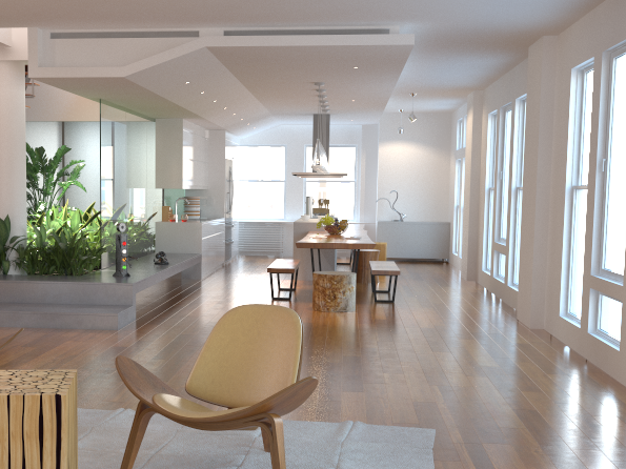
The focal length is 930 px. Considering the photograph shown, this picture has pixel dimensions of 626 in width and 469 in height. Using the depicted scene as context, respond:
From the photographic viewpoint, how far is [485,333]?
8.61 m

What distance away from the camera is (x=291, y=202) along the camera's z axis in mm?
18219

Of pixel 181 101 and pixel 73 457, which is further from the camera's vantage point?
pixel 181 101

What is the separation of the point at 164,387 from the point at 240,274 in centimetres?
987

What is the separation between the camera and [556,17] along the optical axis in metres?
7.96

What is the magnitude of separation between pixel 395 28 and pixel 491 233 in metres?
5.17

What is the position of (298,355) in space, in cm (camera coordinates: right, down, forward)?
(-7, 54, 417)

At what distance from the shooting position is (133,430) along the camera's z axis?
157 inches

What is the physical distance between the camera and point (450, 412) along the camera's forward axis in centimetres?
547

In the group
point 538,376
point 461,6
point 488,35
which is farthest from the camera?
point 488,35

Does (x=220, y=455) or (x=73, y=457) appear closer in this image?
(x=73, y=457)

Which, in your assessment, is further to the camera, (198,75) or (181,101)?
(181,101)

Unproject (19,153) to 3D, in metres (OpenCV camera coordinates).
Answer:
(-3.06, -0.86, 9.56)

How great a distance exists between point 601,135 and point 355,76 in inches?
143

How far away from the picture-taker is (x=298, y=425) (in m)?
5.05

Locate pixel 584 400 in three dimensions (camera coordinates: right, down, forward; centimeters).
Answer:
(168, 103, 593)

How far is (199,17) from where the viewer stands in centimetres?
785

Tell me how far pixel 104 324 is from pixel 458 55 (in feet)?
15.4

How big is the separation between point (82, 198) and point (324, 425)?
963 centimetres

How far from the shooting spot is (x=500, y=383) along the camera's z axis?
6.38 metres

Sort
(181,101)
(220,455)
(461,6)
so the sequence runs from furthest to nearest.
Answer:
(181,101)
(461,6)
(220,455)

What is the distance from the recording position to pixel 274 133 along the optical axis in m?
18.2

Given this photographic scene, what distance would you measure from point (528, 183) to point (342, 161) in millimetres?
9142
